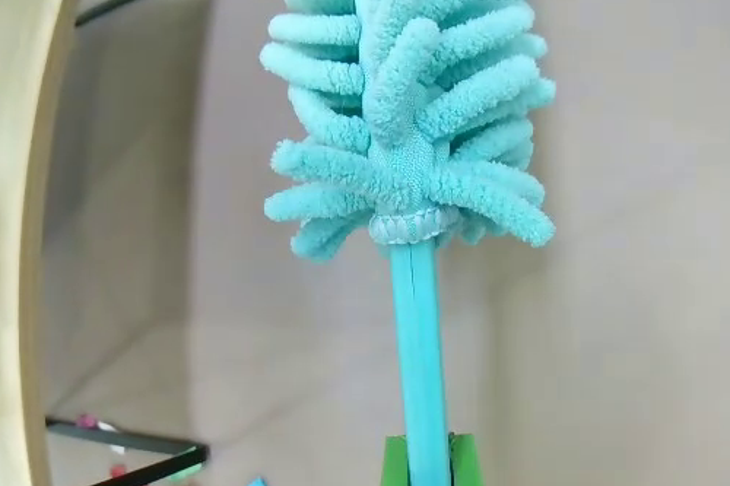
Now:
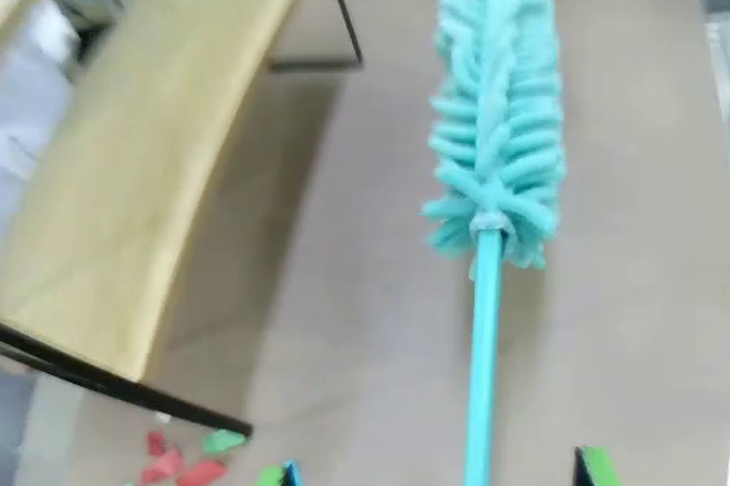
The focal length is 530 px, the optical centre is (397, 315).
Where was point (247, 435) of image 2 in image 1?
[205, 458]
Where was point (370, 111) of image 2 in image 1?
[255, 10]
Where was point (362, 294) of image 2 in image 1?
[292, 258]
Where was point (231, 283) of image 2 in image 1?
[143, 277]
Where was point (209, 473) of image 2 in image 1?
out of view
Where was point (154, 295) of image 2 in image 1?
[11, 391]
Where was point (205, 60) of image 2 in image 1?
[2, 44]
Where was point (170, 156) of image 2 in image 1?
out of view
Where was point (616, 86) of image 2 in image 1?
out of view
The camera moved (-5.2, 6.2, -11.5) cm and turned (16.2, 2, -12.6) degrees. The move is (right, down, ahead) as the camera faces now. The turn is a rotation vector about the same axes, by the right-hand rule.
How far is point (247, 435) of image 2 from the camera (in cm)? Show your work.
In image 1: (205, 458)
Lens distortion: too large to triangulate
Estimated depth ≈ 42.4 cm
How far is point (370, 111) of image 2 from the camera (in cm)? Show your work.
In image 1: (255, 10)
Lens distortion: too large to triangulate
Estimated depth ≈ 51.8 cm
